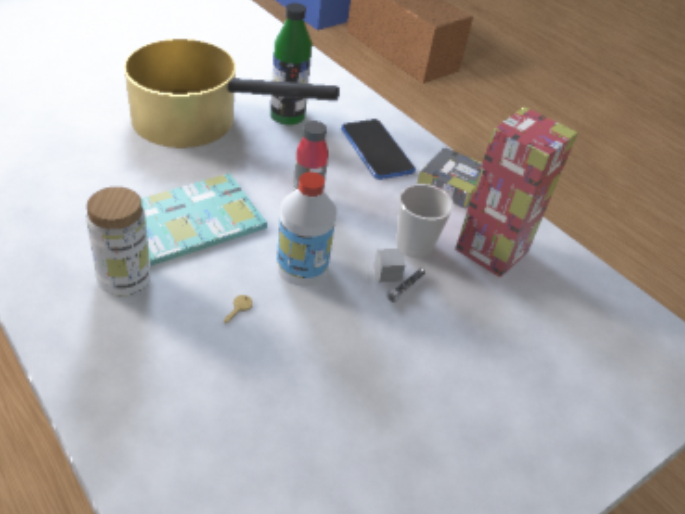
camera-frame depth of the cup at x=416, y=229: around 915 mm
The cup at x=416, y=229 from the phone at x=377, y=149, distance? around 240 mm
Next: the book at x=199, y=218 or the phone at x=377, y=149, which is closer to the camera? the book
